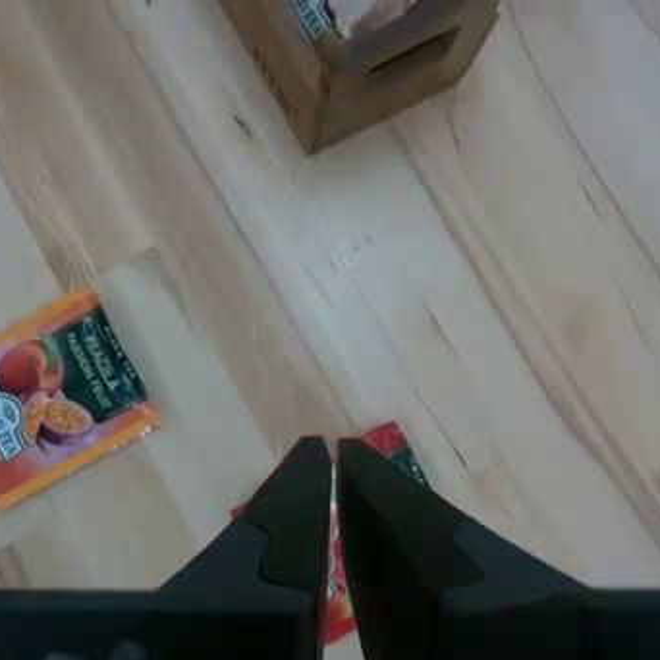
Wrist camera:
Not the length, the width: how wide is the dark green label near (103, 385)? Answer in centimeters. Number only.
2.8
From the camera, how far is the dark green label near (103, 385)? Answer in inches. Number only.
10.0
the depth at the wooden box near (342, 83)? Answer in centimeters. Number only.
22.2
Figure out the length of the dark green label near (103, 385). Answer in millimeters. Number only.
42
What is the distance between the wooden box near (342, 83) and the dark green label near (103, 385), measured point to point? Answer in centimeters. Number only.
14.7
